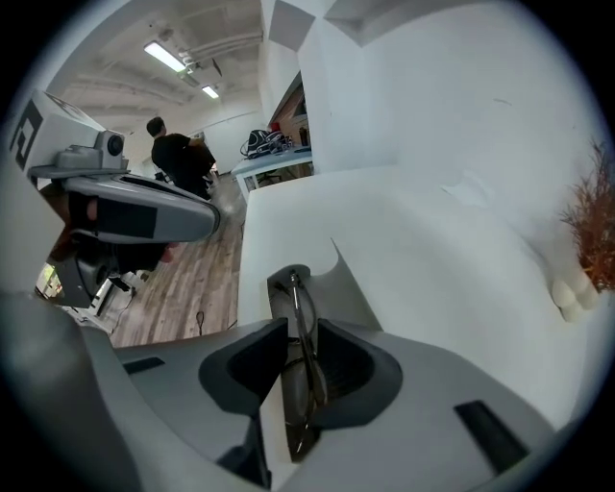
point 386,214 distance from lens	24.8 centimetres.
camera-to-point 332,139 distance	58.6 centimetres.
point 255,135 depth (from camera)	132.6 centimetres.
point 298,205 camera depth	31.3 centimetres.
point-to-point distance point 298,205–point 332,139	51.1 centimetres.
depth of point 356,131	55.9 centimetres.
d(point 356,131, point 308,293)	75.7 centimetres.
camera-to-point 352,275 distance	16.9 centimetres.
